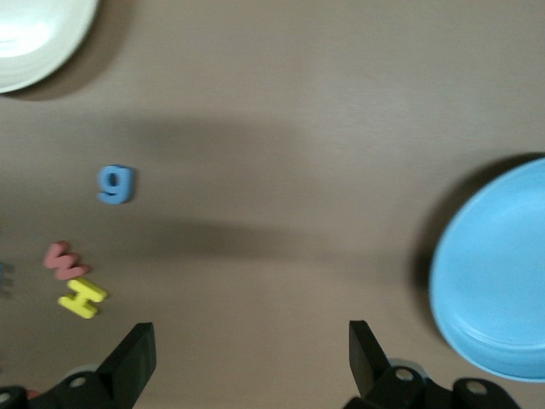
**Give the along-axis distance from the fingertip plane to the blue plate at (x=503, y=280). [millimeters]**
Depth-wise, along the approach, the blue plate at (x=503, y=280) lies in front of the fingers by 121 mm.

**Side of the blue plate at (x=503, y=280) with respect to the end effector: left or right?**
With respect to the fingers, the blue plate at (x=503, y=280) is located on the right.

